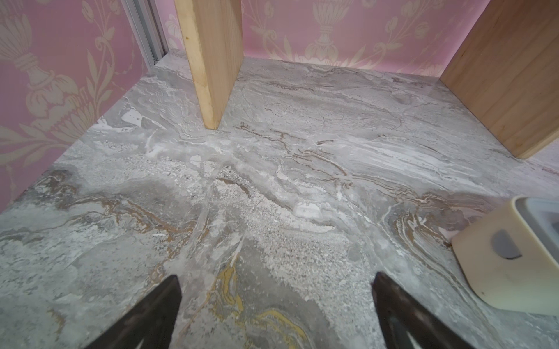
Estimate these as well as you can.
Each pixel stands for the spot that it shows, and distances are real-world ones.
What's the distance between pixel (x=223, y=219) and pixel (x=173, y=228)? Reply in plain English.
Roughly 40 mm in a straight line.

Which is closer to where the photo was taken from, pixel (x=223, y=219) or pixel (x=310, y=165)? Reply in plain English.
Pixel (x=223, y=219) is closest.

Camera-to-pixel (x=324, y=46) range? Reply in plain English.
Depth: 372 mm.

